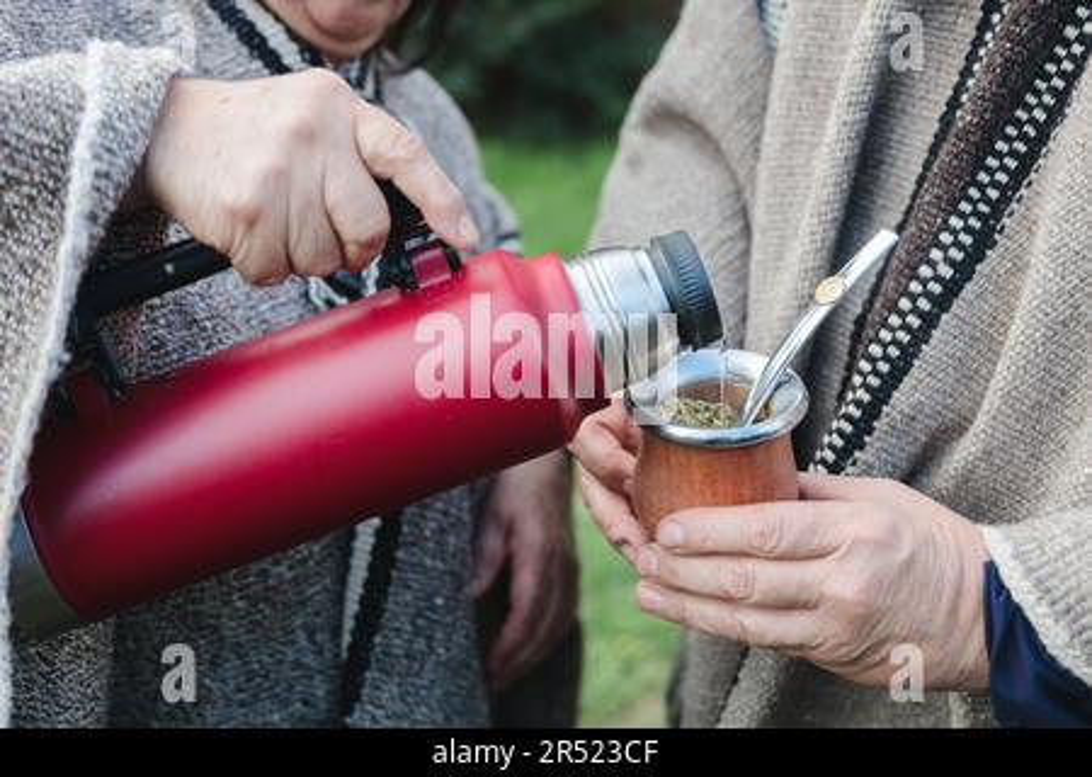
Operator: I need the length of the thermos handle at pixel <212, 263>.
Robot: 15.1 cm
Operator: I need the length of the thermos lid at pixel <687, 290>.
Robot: 4.8 cm
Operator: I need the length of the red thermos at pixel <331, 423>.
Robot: 31.5 cm
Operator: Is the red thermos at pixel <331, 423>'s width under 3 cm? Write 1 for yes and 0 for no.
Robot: 0
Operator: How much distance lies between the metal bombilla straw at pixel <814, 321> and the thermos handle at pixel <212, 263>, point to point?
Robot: 26.2 cm
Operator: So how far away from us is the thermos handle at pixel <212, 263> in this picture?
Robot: 90.7 cm
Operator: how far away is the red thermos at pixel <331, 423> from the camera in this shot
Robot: 90.1 cm
